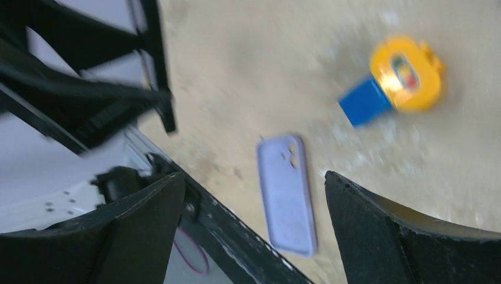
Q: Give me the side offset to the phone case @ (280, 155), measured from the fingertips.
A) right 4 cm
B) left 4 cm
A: A
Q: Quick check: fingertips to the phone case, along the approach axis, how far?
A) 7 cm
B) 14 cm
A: B
